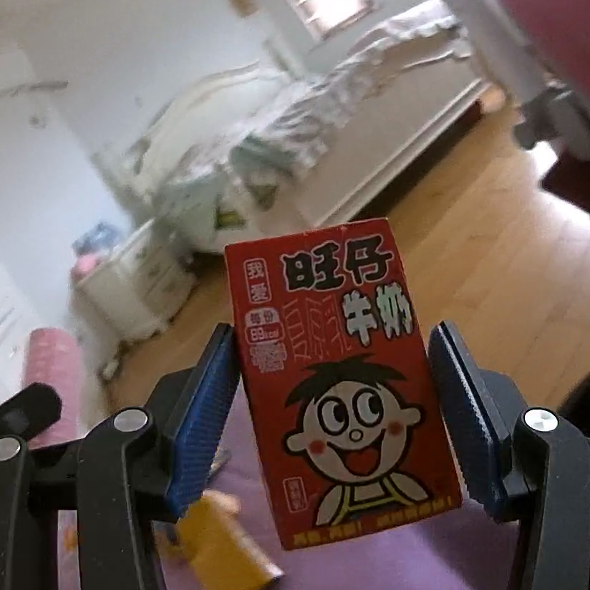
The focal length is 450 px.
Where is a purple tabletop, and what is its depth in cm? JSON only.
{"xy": [397, 576], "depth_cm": 22.1}
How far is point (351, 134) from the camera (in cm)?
206.5
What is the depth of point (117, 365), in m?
2.619
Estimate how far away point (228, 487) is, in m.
0.362
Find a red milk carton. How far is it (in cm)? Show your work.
Position in the image: (344, 382)
Endpoints: (248, 403), (426, 358)
Span in the image = sqrt((426 - 248)^2 + (403 - 358)^2) = 184 px
Actual span ≈ 4.7 cm
Distance = focal length * actual span / span in the image = 450 * 4.7 / 184 = 11.5 cm
